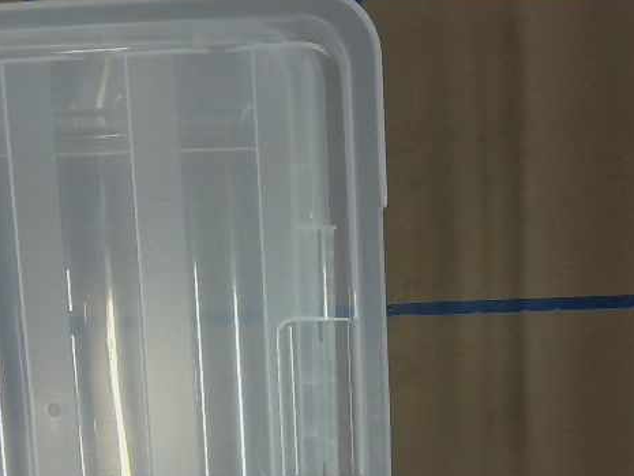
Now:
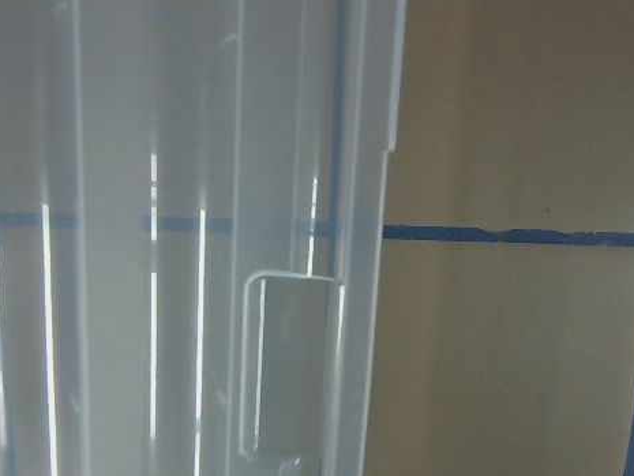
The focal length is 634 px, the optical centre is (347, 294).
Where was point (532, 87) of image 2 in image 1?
out of view
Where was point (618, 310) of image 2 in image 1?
out of view
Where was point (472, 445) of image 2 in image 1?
out of view
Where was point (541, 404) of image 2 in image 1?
out of view
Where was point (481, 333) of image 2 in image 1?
out of view
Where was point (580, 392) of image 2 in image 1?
out of view
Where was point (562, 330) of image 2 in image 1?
out of view
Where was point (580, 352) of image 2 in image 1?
out of view
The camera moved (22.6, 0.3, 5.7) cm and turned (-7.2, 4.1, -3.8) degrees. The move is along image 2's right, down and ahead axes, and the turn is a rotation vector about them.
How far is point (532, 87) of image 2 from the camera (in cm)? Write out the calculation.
In image 1: out of view, so can't triangulate
Depth ≈ 42.7 cm
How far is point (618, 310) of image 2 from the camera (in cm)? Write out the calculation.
In image 1: out of view, so can't triangulate
Depth ≈ 46.6 cm
